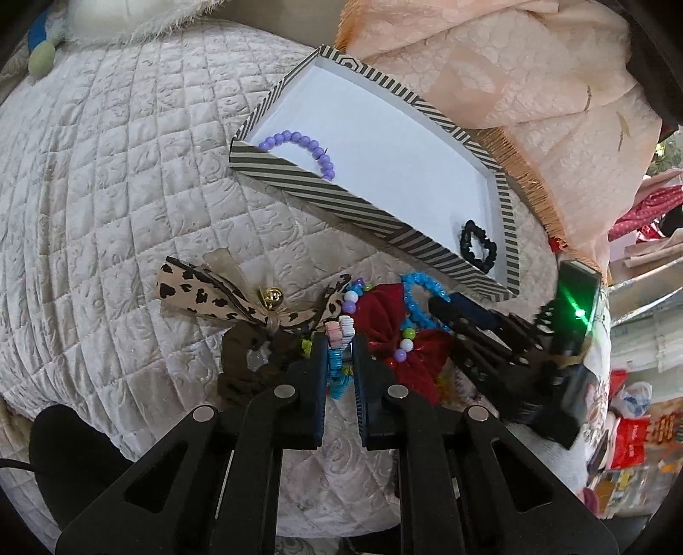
distance from the leopard-print bow at [205, 295] to the gold bell at [271, 298]?
A) 4.6 cm
B) 11.7 cm
C) 7.4 cm
A
What's nearer the camera in this picture, the black scrunchie at [478, 248] or the brown scrunchie at [243, 359]?
A) the brown scrunchie
B) the black scrunchie
A
In this picture, how far from the camera is the red bow at [384, 308]?
A) 10.2 cm
B) 5.6 cm
C) 18.5 cm
C
What's the spatial distance between the striped box at [325, 192] and the black scrunchie at [478, 248]?
A) 11.9 cm
B) 21.7 cm
B
depth from camera for the gold bell at [271, 298]
A) 16.7 cm
B) 26.2 cm
A
Which sits in front relative to the camera, the striped box at [325, 192] or the spot at pixel [381, 94]?
A) the striped box at [325, 192]
B) the spot at pixel [381, 94]
A
From this vantage point, how far off is the spot at pixel [299, 483]?
A) 30.2 cm
B) 130.3 cm
C) 14.5 cm
D) 62.7 cm
C
how far away is the red bow at [384, 308] from the brown scrunchie at [243, 359]
A) 10.2 cm
B) 4.8 cm
A
